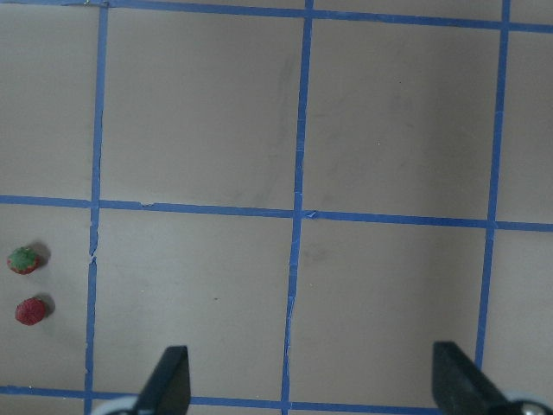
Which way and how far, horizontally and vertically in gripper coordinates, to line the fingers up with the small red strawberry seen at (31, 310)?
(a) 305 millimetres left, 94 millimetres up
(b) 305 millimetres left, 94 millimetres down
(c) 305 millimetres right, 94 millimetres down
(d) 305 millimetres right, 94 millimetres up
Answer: (b)
